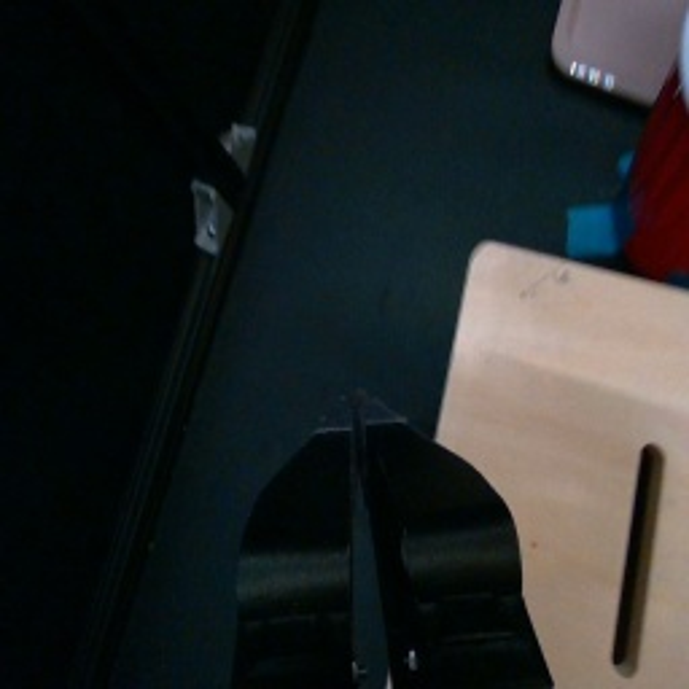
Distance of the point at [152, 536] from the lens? 34.8cm
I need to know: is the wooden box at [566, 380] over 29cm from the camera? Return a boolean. false
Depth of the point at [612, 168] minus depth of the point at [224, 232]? -6.5cm
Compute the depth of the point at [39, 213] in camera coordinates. 24.5cm
